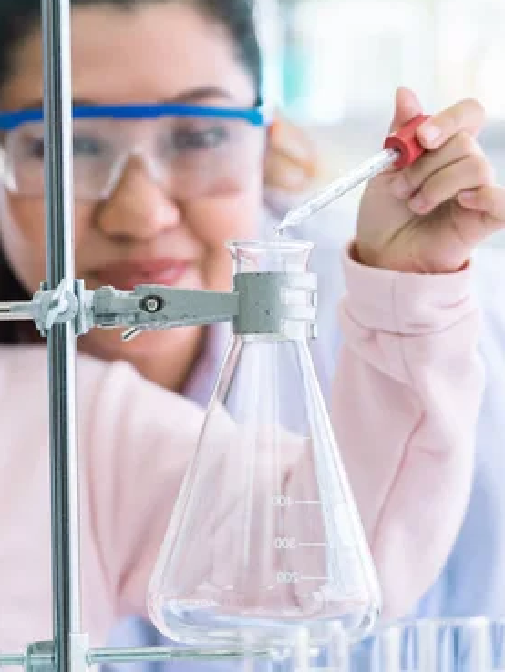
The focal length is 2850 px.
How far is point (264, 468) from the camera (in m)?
1.260
